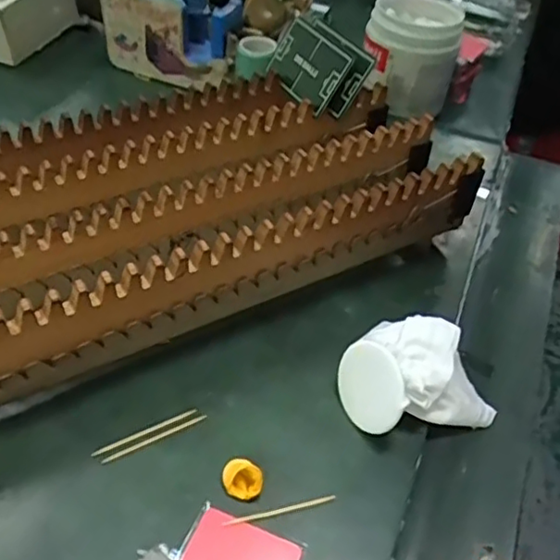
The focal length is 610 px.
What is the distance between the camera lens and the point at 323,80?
0.464 metres

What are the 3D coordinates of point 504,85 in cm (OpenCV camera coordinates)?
(26.3, -22.7, 71.5)

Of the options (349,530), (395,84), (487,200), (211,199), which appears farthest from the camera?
(395,84)

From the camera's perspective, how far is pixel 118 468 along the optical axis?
33.3 cm

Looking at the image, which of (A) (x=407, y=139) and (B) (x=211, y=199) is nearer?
(B) (x=211, y=199)

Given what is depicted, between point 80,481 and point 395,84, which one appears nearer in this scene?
point 80,481

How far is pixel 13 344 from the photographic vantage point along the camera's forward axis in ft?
1.025

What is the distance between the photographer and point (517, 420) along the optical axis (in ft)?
1.286

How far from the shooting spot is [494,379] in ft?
1.354

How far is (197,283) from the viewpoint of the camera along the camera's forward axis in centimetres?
35.9

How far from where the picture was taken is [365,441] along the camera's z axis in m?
0.356

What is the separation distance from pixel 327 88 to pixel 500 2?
391 mm

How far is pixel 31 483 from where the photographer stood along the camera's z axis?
32.5cm

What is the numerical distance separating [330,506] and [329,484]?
0.48 inches

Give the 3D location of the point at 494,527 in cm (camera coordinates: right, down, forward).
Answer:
(11.9, 13.7, 34.0)

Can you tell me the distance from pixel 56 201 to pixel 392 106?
1.202 feet

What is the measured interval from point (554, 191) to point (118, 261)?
391 mm

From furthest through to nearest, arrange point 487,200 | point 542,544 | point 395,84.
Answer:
1. point 542,544
2. point 395,84
3. point 487,200

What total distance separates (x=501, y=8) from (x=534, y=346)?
1.538ft

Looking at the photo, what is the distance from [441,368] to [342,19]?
79.8cm

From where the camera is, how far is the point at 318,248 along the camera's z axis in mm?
399

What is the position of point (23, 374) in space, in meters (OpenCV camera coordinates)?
(-0.136, 0.050, 0.325)

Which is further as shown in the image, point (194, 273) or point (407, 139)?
point (407, 139)
